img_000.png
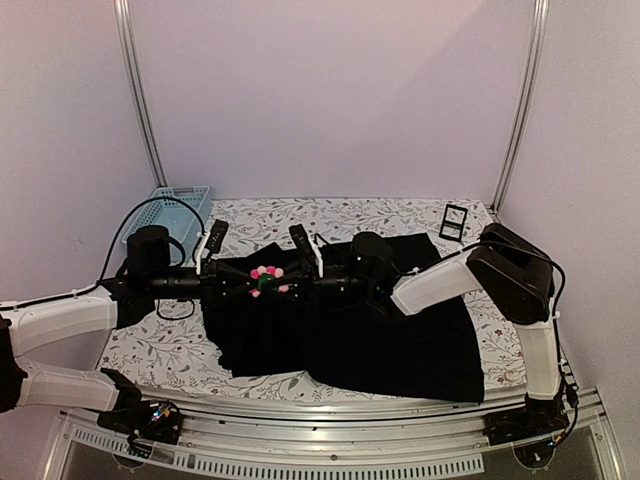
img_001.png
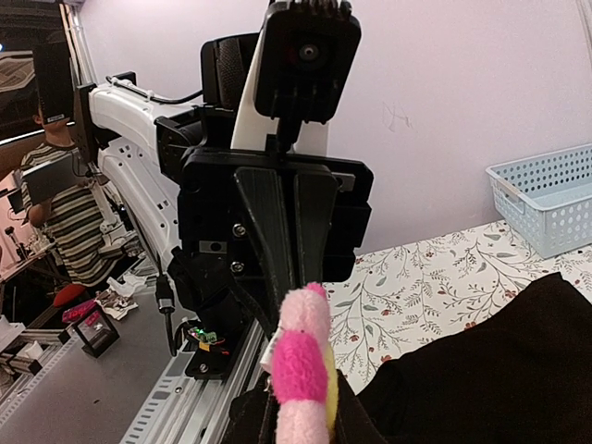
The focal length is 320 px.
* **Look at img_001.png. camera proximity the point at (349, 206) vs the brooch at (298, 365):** the brooch at (298, 365)
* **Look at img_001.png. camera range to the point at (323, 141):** 16 cm
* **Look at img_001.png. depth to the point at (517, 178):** 49 cm
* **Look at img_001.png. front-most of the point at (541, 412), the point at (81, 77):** the point at (541, 412)
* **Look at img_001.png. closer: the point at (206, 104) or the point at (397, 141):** the point at (206, 104)
